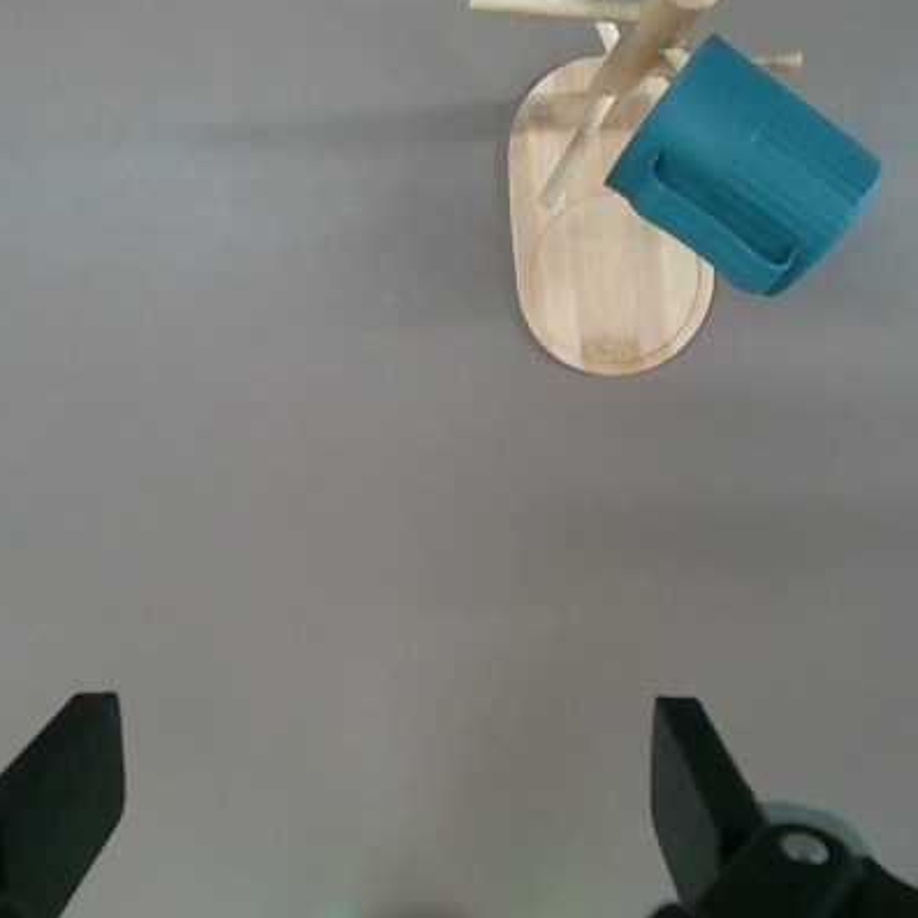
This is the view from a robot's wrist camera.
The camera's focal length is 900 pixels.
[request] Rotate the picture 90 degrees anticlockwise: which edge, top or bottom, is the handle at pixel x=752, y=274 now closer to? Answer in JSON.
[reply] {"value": "top"}
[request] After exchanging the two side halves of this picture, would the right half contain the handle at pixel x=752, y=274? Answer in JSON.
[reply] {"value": "no"}
